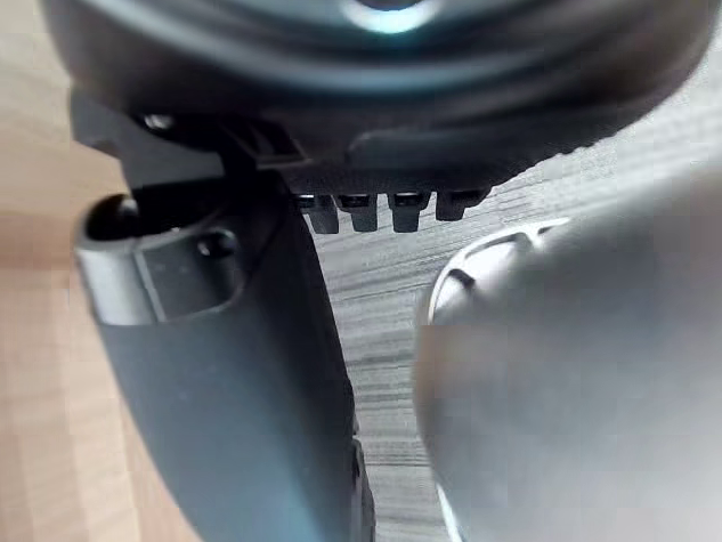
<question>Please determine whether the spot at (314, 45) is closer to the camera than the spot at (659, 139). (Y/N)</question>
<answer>Y</answer>
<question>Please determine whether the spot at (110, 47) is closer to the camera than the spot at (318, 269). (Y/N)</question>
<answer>Y</answer>
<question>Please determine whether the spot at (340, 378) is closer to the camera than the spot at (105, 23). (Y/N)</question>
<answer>N</answer>
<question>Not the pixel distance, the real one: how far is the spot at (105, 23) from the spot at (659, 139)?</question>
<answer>around 61.7 centimeters</answer>
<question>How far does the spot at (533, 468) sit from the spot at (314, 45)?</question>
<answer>around 9.4 centimeters</answer>
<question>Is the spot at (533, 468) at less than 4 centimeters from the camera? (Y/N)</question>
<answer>N</answer>
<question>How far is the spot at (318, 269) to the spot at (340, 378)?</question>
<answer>around 2.6 centimeters</answer>
